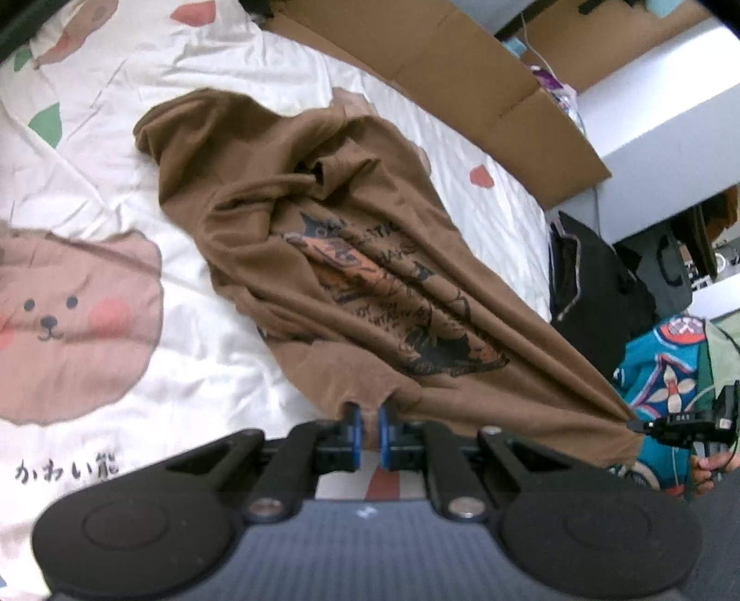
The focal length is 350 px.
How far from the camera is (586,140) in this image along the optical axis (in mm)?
464

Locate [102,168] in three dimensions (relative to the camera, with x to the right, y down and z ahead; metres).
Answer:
(-0.258, -0.157, 0.231)

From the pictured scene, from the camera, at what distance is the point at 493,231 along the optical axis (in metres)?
0.575

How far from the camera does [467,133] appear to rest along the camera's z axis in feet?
1.875

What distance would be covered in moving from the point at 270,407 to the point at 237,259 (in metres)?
0.123

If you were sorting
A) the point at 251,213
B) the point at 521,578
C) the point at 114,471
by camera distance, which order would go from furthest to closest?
1. the point at 251,213
2. the point at 114,471
3. the point at 521,578

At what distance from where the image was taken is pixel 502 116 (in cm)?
51.1

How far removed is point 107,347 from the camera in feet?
0.674

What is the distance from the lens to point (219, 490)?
0.063m

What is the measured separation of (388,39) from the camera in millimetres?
484

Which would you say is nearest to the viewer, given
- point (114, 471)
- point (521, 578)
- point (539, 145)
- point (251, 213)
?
point (521, 578)

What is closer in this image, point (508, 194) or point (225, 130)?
point (225, 130)

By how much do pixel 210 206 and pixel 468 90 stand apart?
52.5cm

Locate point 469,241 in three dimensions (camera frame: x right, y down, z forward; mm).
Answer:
(162, -142, 522)

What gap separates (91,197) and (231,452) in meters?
0.305

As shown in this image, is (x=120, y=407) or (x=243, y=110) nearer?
(x=120, y=407)

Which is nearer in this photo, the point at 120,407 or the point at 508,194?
the point at 120,407

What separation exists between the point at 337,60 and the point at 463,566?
678 mm

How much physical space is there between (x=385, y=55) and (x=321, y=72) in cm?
17.8

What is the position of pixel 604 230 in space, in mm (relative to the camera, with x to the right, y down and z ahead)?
(536, -226, 623)

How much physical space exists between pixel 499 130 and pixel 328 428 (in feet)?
2.119

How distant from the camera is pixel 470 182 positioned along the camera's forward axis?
23.07 inches

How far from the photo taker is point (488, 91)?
1.601 feet
